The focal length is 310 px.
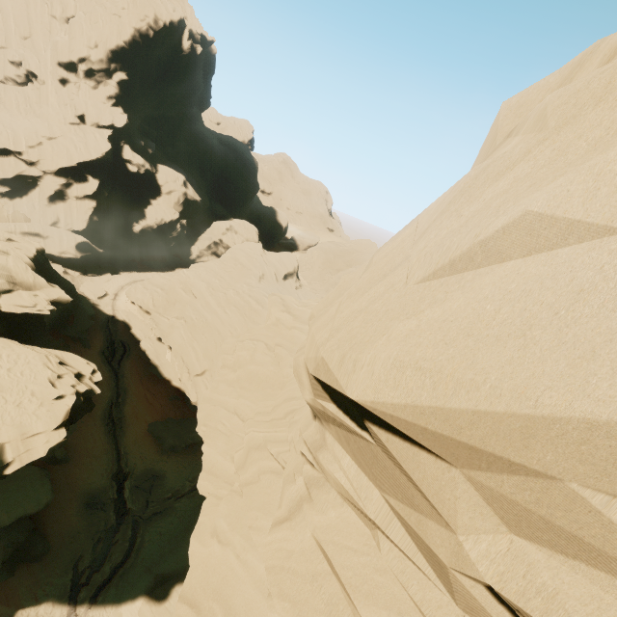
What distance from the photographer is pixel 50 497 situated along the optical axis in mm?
21969

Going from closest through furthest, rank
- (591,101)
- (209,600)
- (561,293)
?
1. (561,293)
2. (591,101)
3. (209,600)

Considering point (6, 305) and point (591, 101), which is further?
point (6, 305)

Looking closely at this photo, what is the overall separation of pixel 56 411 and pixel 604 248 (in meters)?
19.7

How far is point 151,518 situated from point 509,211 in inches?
1427

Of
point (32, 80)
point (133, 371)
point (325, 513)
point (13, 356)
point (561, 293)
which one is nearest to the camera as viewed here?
point (561, 293)

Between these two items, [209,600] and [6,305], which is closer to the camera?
[209,600]

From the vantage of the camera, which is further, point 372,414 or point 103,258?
point 103,258

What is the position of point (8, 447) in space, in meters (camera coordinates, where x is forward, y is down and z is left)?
(12.95, 5.85, 12.61)

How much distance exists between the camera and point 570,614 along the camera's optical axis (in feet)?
6.90

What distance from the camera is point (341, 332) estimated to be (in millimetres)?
3984

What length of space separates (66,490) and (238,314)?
2414 cm

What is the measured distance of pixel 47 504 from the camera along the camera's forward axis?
21.7m

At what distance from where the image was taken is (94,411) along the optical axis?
110 ft

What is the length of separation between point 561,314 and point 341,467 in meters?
4.23

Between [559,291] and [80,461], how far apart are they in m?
38.9

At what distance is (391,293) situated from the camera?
351cm

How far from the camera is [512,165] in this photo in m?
2.86

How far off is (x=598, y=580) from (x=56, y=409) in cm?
1937

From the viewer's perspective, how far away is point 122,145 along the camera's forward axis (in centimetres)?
5338

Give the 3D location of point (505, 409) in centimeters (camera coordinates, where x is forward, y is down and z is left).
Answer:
(212, 69, -135)

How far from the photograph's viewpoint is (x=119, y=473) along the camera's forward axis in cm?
3055

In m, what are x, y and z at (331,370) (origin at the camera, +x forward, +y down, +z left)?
(3.85, 0.78, -0.28)
